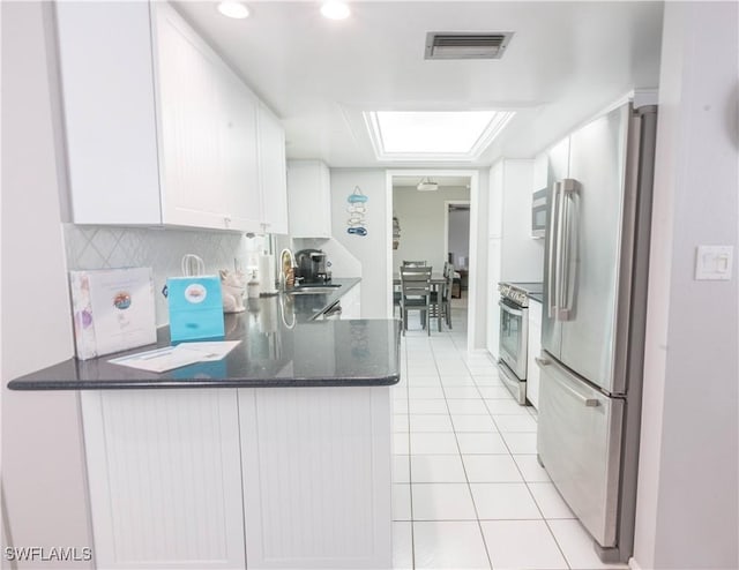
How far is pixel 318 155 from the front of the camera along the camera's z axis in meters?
3.65

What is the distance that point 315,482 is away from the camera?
1.25 metres

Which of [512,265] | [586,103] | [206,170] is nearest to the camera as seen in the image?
[206,170]

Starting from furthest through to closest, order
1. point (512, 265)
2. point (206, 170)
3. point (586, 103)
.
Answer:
point (512, 265), point (586, 103), point (206, 170)

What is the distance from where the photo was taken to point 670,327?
1.27m

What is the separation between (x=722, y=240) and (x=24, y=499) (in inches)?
98.8

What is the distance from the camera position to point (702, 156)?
1.22 metres

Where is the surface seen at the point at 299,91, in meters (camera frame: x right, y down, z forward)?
(-0.39, -1.09, 2.10)

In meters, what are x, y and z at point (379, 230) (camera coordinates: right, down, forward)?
(0.12, -0.65, 4.43)

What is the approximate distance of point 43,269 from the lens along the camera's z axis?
49.0 inches

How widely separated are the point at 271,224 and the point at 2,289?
1409 millimetres

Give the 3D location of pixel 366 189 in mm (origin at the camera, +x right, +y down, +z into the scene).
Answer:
(-34, -1115, 4348)

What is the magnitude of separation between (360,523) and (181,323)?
1.02 meters

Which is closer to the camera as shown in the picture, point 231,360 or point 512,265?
point 231,360

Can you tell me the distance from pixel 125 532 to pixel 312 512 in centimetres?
65

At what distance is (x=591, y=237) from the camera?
1.54m

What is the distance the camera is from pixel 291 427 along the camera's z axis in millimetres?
1229

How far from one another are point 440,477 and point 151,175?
196cm

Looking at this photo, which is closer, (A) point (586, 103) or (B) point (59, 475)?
(B) point (59, 475)

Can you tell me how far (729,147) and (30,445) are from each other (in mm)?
2519

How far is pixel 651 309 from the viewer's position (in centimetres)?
135

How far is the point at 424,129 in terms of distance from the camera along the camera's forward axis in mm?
3344

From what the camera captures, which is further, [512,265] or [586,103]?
[512,265]
